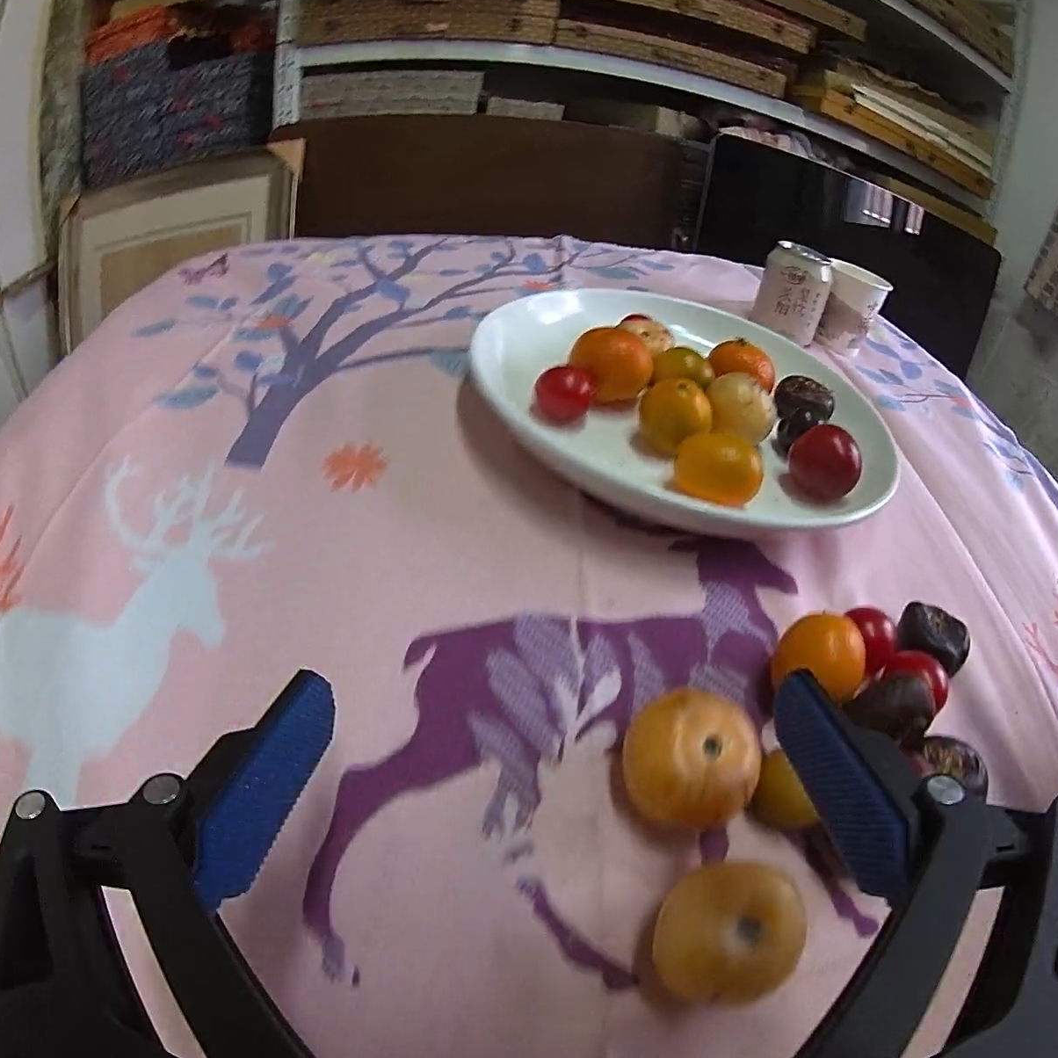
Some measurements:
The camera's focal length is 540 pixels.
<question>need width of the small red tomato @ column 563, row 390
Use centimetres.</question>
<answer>3.0 cm</answer>
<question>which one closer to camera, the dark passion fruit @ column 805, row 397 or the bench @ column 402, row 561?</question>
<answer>the bench</answer>
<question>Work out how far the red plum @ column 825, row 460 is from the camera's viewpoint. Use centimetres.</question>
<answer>24.4 cm</answer>
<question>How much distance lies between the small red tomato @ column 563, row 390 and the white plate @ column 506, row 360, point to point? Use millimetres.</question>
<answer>50 mm</answer>
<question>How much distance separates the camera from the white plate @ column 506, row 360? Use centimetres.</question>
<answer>29.5 cm</answer>
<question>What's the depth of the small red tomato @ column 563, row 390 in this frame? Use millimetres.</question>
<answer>266 mm</answer>
